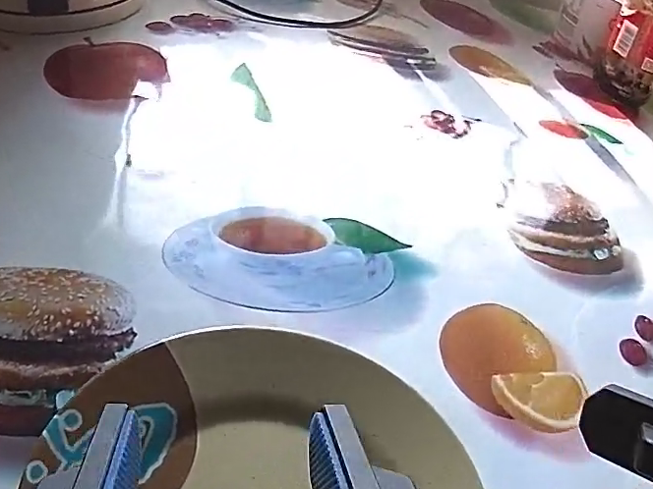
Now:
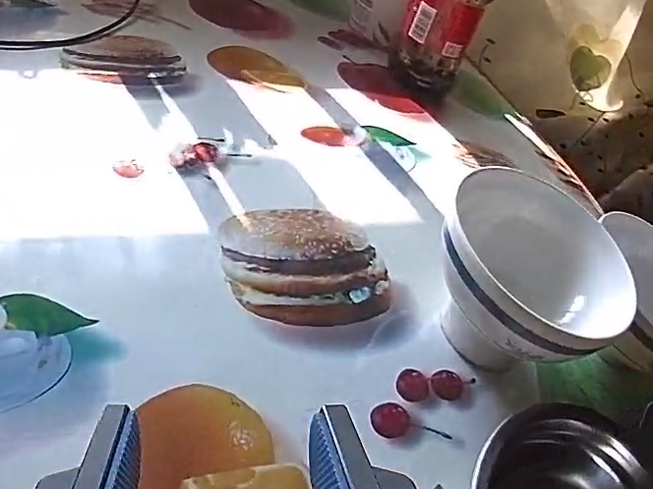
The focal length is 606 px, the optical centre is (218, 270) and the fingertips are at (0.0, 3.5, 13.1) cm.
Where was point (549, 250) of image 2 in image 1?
out of view
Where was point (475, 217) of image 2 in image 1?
out of view
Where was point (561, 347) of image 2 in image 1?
out of view
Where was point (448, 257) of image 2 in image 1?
out of view
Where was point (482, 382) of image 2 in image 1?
out of view
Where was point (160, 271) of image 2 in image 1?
[452, 215]
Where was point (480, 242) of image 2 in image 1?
out of view
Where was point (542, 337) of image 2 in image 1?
out of view
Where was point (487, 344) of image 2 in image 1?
out of view
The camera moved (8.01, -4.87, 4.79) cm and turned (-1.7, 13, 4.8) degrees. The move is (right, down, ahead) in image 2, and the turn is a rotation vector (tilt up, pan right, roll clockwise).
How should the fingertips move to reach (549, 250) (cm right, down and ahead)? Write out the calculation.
Same point in image 1: out of view, so can't triangulate
Estimated depth ≈ 29.3 cm
Right of the camera ≈ 17.9 cm
Down from the camera ≈ -1.1 cm
Offset = (right, down, depth) - fingertips = (17.9, -1.1, 29.3) - (0.0, 3.5, 13.1) = (17.9, -4.6, 16.2) cm
If I closed now, would that point be between the fingertips? no
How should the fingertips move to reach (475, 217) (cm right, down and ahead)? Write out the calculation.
Same point in image 1: out of view, so can't triangulate
Estimated depth ≈ 28.1 cm
Right of the camera ≈ 12.8 cm
Down from the camera ≈ -2.6 cm
Offset = (right, down, depth) - fingertips = (12.8, -2.6, 28.1) - (0.0, 3.5, 13.1) = (12.8, -6.1, 15.0) cm
If I closed now, would that point be between the fingertips? no
